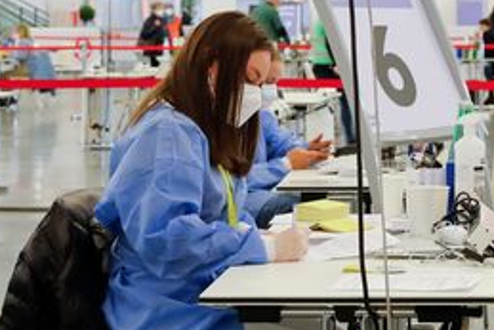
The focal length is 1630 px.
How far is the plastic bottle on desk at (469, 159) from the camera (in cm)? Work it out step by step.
Endpoints: (470, 112), (469, 194)
Physical size ≈ 17.8 cm
Apparent size = √((470 − 469)² + (194 − 112)²) = 82 px
Distance from the camera = focal length × physical size ÷ apparent size = 1630 × 17.8 ÷ 82 = 353.8 cm
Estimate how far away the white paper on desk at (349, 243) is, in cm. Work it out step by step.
Endpoints: (308, 249), (400, 240)
Physical size ≈ 19.3 cm
Apparent size = √((400 − 308)² + (249 − 240)²) = 92 px
Distance from the camera = focal length × physical size ÷ apparent size = 1630 × 19.3 ÷ 92 = 341.9 cm
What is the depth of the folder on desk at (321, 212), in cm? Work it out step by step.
Endpoints: (293, 216), (349, 206)
Physical size ≈ 13.3 cm
Apparent size = √((349 − 293)² + (216 − 206)²) = 57 px
Distance from the camera = focal length × physical size ÷ apparent size = 1630 × 13.3 ÷ 57 = 380.3 cm
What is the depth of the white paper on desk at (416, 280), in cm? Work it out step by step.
Endpoints: (335, 283), (479, 281)
Physical size ≈ 25.6 cm
Apparent size = √((479 − 335)² + (283 − 281)²) = 144 px
Distance from the camera = focal length × physical size ÷ apparent size = 1630 × 25.6 ÷ 144 = 289.8 cm
